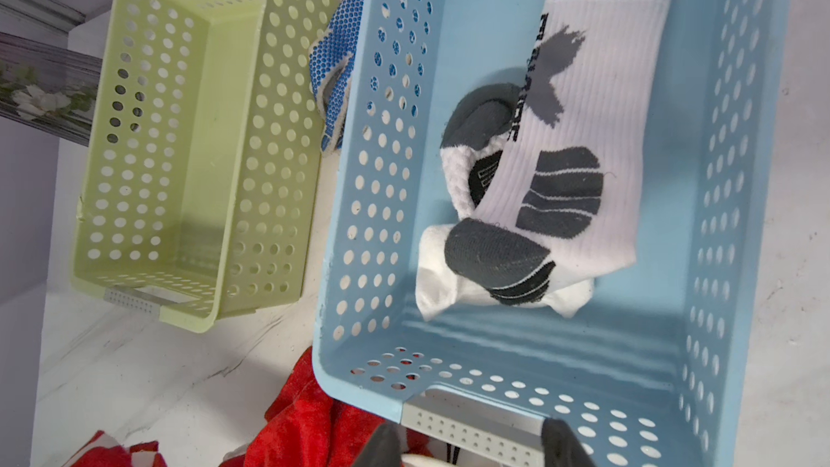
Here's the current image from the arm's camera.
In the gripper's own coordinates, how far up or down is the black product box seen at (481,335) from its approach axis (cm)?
No black product box in view, so I can't say.
